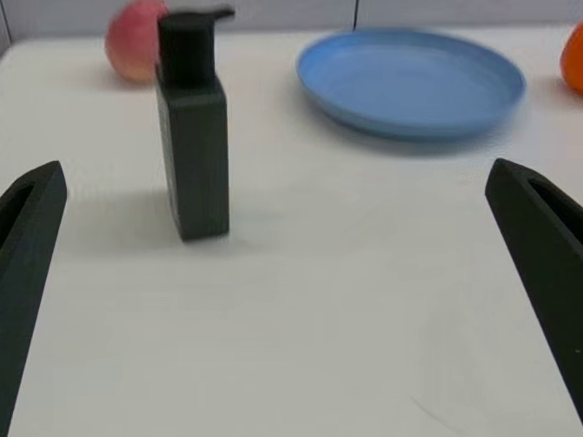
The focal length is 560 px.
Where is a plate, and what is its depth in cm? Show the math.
Pixel: (417, 86)
Opposite edges: (297, 70), (521, 99)
Size in pixels = √((521 − 297)² + (99 − 70)²) = 226 px
Actual size ≈ 19.4 cm
Distance from the camera = focal length × actual size ÷ size in pixels = 560 × 19.4 ÷ 226 = 48.1 cm
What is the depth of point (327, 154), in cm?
44.7
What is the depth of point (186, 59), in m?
0.309
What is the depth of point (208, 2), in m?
0.633
